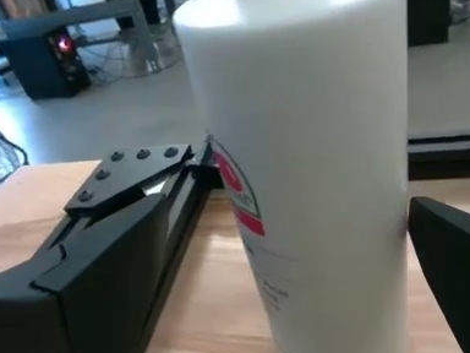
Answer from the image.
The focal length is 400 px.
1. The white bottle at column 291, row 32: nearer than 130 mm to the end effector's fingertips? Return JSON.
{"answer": true}
